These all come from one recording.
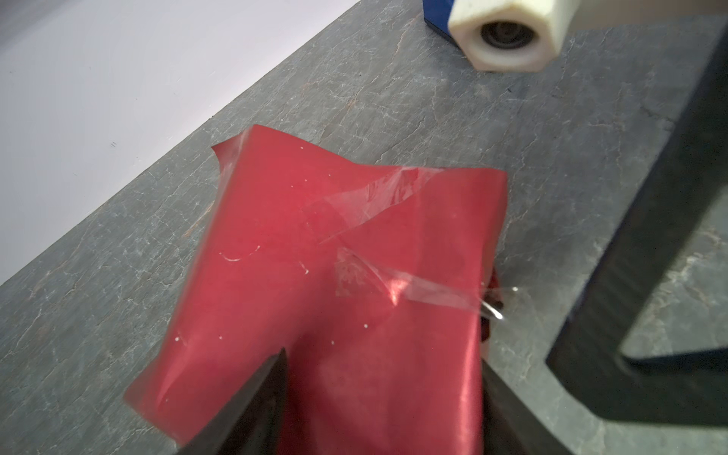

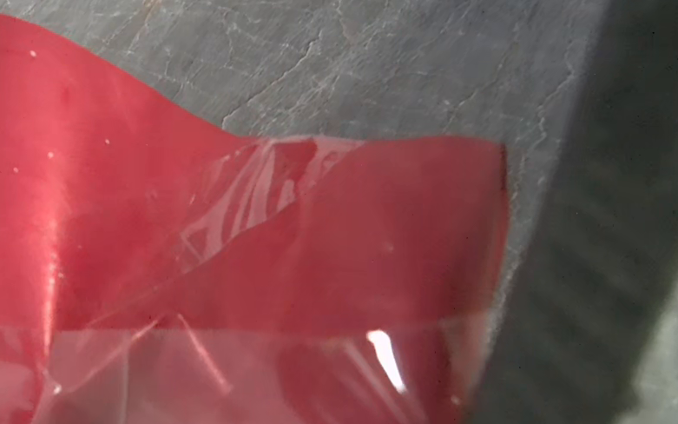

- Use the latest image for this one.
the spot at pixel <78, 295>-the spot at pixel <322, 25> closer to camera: The spot at pixel <78, 295>.
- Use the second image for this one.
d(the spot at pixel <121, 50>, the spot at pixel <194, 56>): 4.4 centimetres.
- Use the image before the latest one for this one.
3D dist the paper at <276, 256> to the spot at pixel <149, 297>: 22.7 centimetres.
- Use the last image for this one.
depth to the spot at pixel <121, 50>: 28.8 centimetres.
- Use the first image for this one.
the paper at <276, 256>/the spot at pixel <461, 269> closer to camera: The spot at pixel <461, 269>.
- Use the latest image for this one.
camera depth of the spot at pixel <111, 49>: 29.1 centimetres.
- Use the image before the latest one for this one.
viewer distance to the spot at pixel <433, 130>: 24.3 centimetres.
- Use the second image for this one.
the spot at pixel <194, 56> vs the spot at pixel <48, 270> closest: The spot at pixel <48, 270>.
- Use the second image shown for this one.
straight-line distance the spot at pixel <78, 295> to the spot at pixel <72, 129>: 4.1 centimetres.
